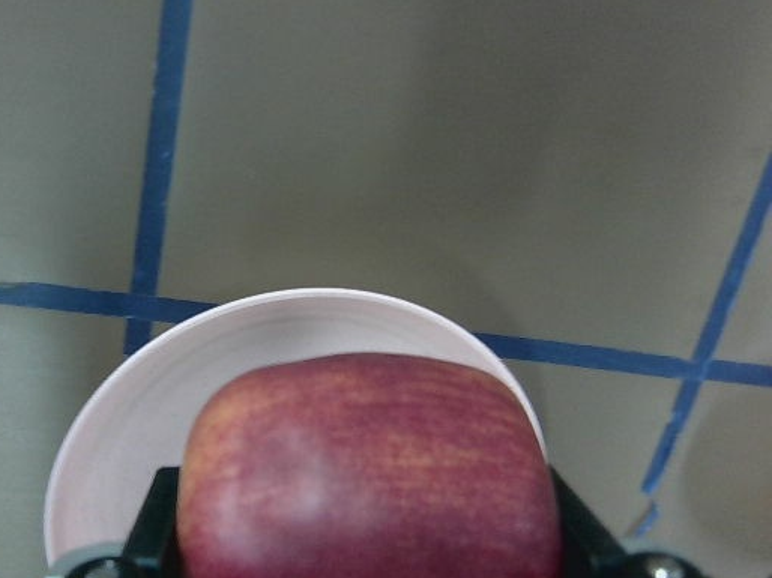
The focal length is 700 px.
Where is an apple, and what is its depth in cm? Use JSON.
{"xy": [370, 539], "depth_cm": 11.1}
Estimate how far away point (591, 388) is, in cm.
30.5
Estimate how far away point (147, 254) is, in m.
0.261
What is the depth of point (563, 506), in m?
0.131
